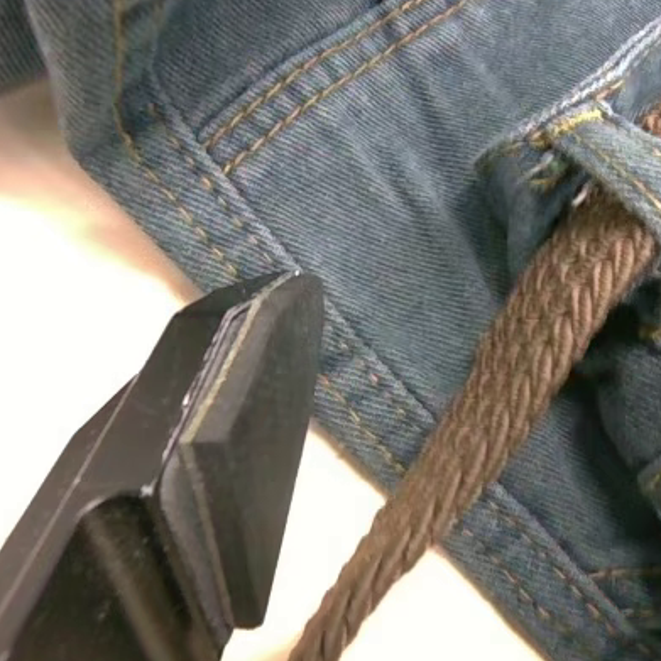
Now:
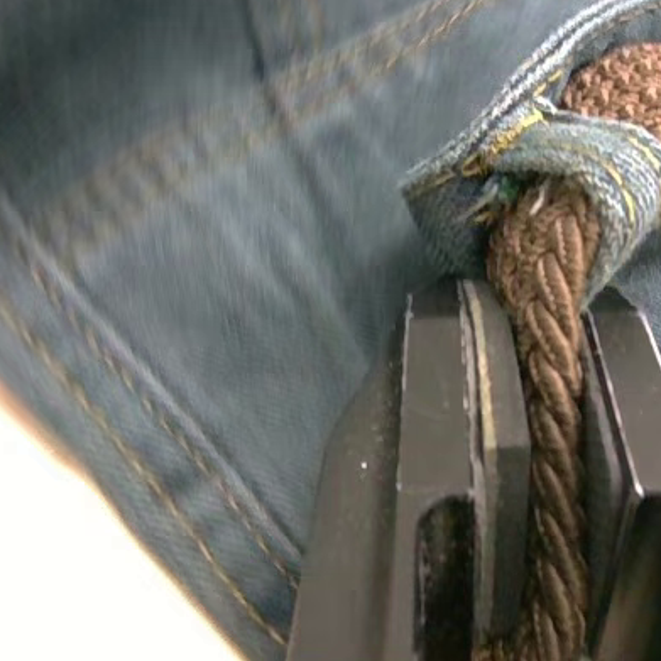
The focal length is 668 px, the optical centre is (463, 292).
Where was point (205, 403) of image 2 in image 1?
[346, 295]
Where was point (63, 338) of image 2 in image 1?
[231, 239]
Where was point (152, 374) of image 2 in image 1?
[303, 270]
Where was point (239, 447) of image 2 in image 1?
[374, 331]
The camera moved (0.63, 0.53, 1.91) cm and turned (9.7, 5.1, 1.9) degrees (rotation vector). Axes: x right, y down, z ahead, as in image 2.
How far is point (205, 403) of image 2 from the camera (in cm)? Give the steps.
Same point in image 1: (346, 295)
Lens distortion: small
Without the rotation = (346, 295) rotated by (-9.7, -5.1, -1.9) degrees = (283, 416)
Disparity in x = 283 - 205 = 78 px
Pixels from centre = 283 - 463 = -180 px
Depth = (focal length * move right - pixels from centre * move ahead) / disparity = (668 * 0.63 - (-180) * 1.91) / 78 = (420.84 - (-343.8)) / 78 = 764.64 / 78 = 9.8 cm
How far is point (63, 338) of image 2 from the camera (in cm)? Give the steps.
Same point in image 1: (231, 239)
Lens distortion: small
Without the rotation = (231, 239) rotated by (-9.7, -5.1, -1.9) degrees = (162, 362)
Disparity in x = 162 - 63 = 99 px
Pixels from centre = 162 - 463 = -301 px
Depth = (focal length * move right - pixels from centre * move ahead) / disparity = (668 * 0.63 - (-301) * 1.91) / 99 = (420.84 - (-574.91)) / 99 = 995.75 / 99 = 10.1 cm
